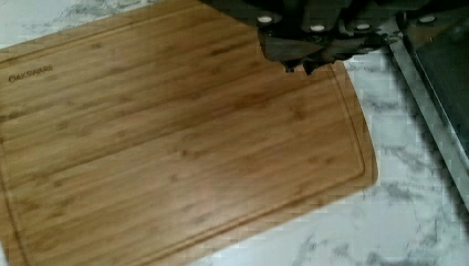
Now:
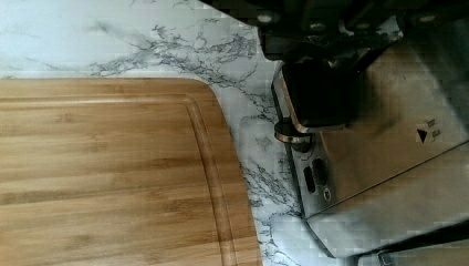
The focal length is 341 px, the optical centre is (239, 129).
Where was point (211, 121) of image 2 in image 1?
out of view
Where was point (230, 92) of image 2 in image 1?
out of view
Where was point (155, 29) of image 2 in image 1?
out of view
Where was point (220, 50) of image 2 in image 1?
out of view
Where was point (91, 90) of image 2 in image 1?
out of view
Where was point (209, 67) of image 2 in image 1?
out of view
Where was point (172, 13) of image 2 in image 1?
out of view
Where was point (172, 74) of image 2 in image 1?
out of view
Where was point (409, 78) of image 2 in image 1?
out of view
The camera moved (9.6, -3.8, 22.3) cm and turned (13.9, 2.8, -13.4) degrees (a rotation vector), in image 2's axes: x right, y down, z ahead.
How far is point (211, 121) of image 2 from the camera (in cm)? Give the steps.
Match in image 1: out of view, so can't triangulate
Depth by eye: about 25.4 cm
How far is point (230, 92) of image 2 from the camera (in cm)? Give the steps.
Match in image 1: out of view, so can't triangulate
Depth by eye: about 29.0 cm
